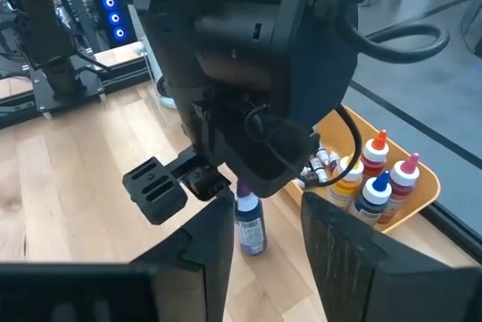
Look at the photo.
<question>Do the gripper's fingertips sit more than 62 cm away from the orange rectangular bin seen at column 334, row 131, measured in a straight line?</question>
<answer>No.</answer>
<question>In image coordinates, is the end effector's position left of the red-labelled bottle seen at column 375, row 151?</question>
<answer>Yes.</answer>
<question>Is it true that advancing the gripper 19 cm would make its fingertips undershoot the red-labelled bottle seen at column 375, row 151?</question>
<answer>Yes.</answer>
